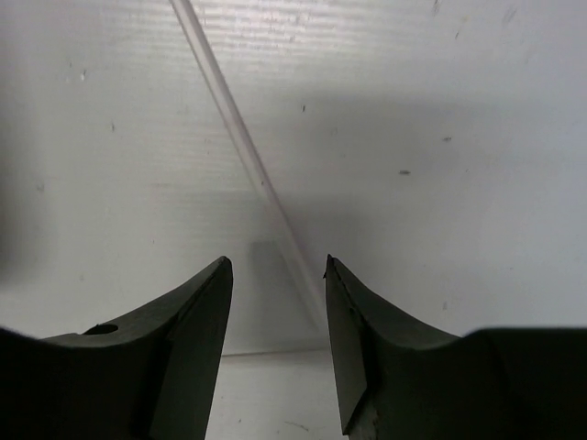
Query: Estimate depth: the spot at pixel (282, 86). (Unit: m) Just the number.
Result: 0.145
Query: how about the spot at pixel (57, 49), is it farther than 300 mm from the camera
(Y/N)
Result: N
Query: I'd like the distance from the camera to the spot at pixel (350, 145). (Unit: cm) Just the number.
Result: 15.4
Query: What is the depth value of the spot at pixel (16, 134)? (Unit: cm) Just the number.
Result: 15.5
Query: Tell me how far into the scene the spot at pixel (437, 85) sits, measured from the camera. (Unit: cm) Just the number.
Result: 14.4
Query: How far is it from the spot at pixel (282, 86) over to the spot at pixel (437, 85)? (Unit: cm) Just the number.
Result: 6.2
